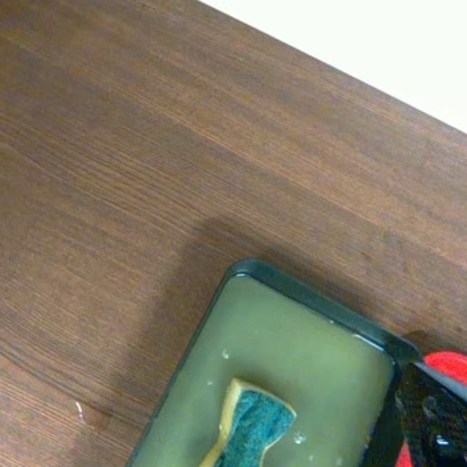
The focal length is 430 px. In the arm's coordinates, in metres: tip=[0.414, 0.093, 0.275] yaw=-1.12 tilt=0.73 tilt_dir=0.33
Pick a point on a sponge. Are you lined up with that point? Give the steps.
Sponge: at (259, 416)
Spot straight below the gripper: (153, 365)
Gap right in the picture ≈ 0.084 m
Gap up in the picture ≈ -0.037 m
Picture right, in the arm's axes = (cos(yaw), sin(yaw)) = (cos(-1.12), sin(-1.12)) = (0.436, -0.900)
Picture up, in the arm's axes = (-sin(yaw), cos(yaw)) = (0.900, 0.436)
Move = gap right × picture right + gap up × picture up = 0.084 × (0.436, -0.900) + (-0.037) × (0.900, 0.436) = (0.003, -0.092) m
Goal = tip + move = (0.414, 0.093) + (0.003, -0.092) = (0.417, 0.001) m
Distance to move = √(0.003² + (-0.092)²) = 0.092 m
Lined up (within 0.02 m)? 0.092 ≥ 0.02, so no
